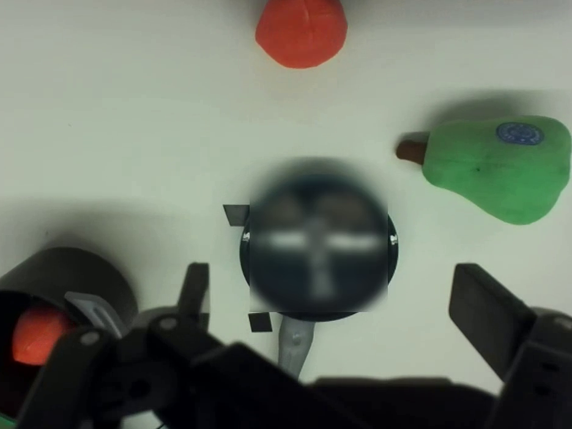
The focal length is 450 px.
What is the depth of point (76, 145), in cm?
33.0
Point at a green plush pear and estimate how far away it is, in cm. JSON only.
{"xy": [496, 160], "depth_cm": 25.9}
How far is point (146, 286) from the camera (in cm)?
37.5
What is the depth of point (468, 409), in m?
0.088
